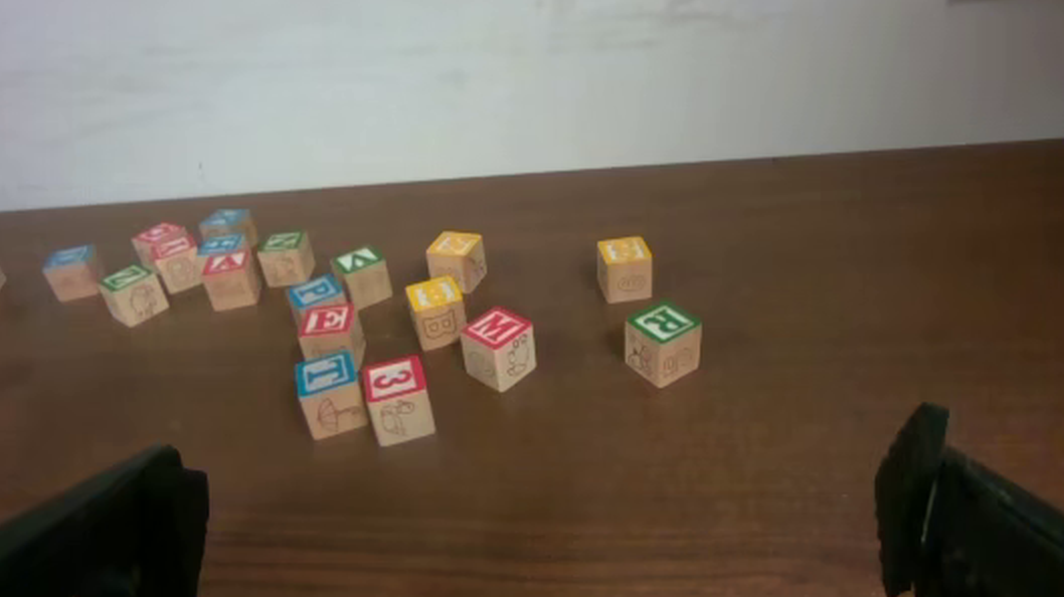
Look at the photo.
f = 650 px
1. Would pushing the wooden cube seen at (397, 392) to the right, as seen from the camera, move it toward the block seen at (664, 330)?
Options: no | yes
yes
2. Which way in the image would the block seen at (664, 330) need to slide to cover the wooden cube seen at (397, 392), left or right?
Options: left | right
left
